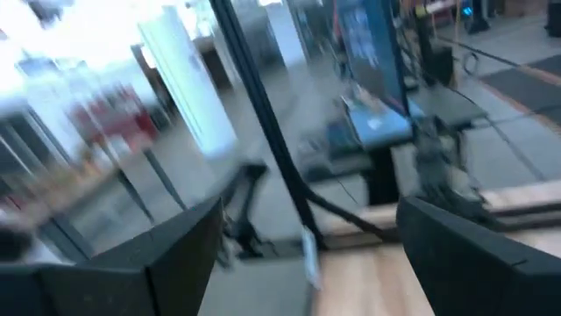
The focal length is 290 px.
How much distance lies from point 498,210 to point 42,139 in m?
3.36

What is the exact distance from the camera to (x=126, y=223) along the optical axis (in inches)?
121.80

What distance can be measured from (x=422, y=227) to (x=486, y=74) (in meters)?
5.00

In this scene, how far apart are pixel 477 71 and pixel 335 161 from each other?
4.10 meters

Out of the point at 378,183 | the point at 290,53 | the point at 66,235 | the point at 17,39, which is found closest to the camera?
the point at 378,183

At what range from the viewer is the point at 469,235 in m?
0.07

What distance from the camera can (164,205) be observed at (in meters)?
3.26

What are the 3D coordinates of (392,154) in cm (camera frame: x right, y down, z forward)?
(43.4, -2.3, 115.3)

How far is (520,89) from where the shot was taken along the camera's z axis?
3.23m

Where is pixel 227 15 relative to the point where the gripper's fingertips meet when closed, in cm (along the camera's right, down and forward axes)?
(-13.4, -32.5, 49.0)

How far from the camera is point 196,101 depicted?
4224 millimetres

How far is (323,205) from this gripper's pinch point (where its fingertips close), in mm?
744

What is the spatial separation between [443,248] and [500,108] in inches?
149.06

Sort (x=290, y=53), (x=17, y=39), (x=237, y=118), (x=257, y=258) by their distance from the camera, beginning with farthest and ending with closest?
(x=237, y=118), (x=290, y=53), (x=17, y=39), (x=257, y=258)

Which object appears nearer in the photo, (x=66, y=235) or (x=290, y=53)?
(x=66, y=235)

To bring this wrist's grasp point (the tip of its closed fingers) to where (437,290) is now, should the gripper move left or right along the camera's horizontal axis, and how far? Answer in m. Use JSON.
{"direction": "right", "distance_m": 0.033}

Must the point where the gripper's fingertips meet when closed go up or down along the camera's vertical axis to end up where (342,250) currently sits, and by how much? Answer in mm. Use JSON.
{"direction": "down", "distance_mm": 271}

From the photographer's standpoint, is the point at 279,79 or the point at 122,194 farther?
the point at 279,79

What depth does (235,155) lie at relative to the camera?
4.19 metres

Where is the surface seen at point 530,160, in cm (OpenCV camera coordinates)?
(189.4, 0.3, 216.9)

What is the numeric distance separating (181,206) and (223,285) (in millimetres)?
1108

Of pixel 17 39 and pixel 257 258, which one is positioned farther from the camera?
pixel 17 39

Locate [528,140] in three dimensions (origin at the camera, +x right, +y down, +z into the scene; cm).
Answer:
(205.7, -16.0, 238.2)

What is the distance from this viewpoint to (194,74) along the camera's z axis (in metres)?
4.12

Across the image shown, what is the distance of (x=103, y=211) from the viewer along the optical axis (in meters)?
3.15

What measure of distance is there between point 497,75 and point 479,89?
0.48m

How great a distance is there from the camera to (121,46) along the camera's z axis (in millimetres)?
3941
